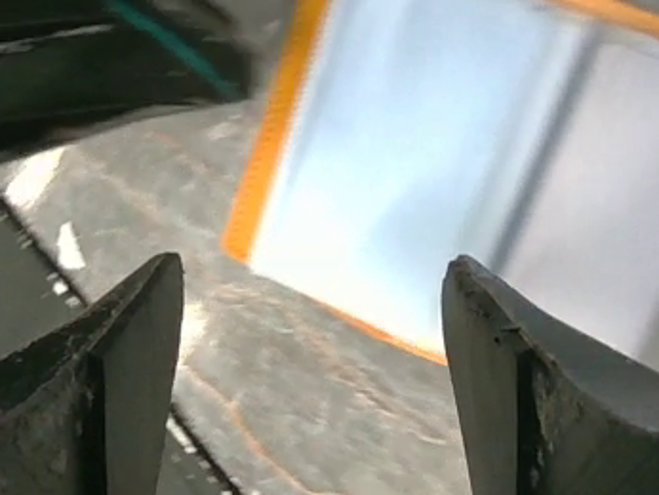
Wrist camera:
(1) How far does the holder @ (572, 185) sit from pixel (141, 210)? No need to be exact.
Solution: 140 millimetres
(2) Identify whichever of pixel (113, 316) and the holder @ (572, 185) lies farther from the camera.
Solution: the holder @ (572, 185)
(3) What's the depth of pixel (99, 425) in this frame? No need to be exact.
Solution: 95 millimetres
(4) If I drew a straight line from pixel (574, 292) to pixel (197, 77), how long would it be? No need to be exact.
Solution: 104 millimetres
(5) What's the camera's distance to pixel (141, 210)? No need to be exact.
Solution: 248 millimetres
